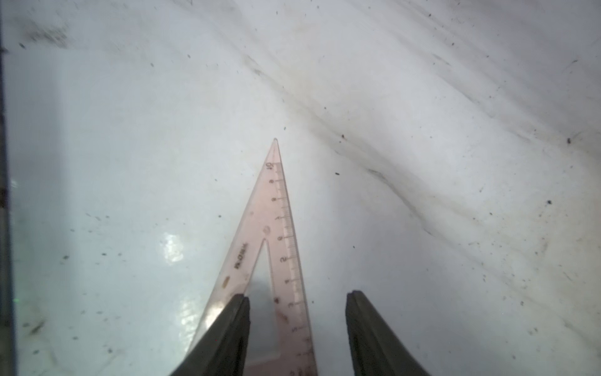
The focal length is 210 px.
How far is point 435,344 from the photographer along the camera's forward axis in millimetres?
105

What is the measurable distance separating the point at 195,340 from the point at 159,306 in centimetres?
2.3

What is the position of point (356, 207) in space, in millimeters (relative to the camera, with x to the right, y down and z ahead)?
(35, 13, 122)

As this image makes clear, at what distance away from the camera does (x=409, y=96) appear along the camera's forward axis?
148 millimetres

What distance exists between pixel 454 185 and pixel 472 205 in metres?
0.014

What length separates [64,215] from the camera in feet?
0.351

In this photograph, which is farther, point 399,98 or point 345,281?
point 399,98

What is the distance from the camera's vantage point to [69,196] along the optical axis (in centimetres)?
11.0

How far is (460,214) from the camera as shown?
126 mm

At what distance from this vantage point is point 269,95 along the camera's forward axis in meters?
0.138

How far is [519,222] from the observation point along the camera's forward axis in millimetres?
128

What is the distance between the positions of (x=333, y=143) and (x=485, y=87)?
128 millimetres

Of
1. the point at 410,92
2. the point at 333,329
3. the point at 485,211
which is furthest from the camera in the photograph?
the point at 410,92

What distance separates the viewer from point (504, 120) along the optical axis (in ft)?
0.490

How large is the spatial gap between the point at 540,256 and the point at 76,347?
0.797 ft

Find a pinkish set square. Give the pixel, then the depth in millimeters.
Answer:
(275,208), 117 millimeters

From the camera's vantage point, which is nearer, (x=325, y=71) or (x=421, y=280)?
(x=421, y=280)

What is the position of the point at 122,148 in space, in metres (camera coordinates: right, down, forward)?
(-0.099, -0.019, 0.119)
